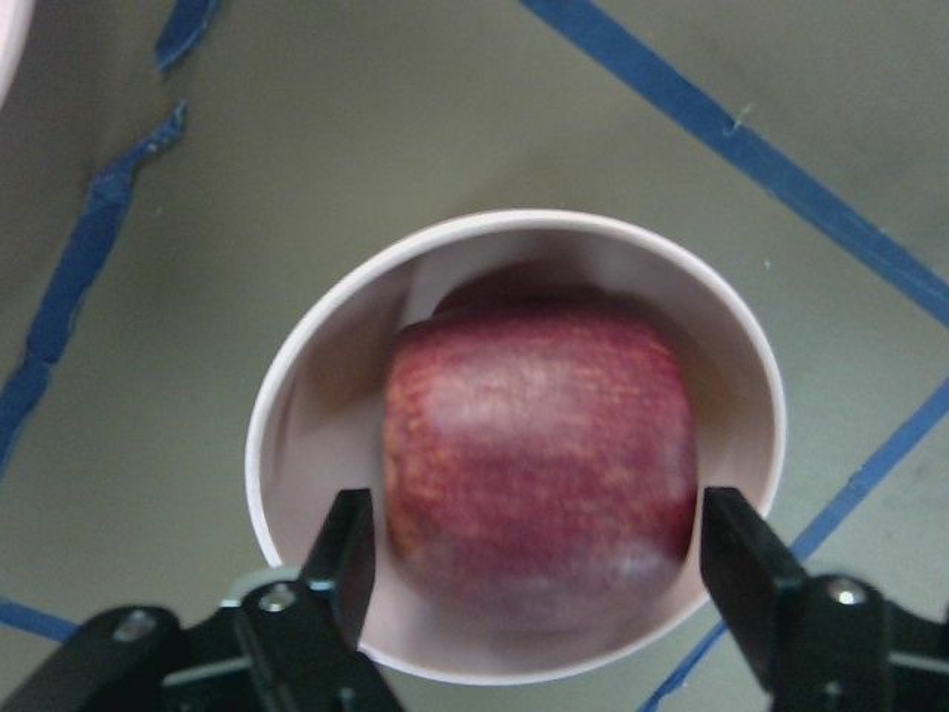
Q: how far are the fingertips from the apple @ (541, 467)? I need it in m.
0.026 m.
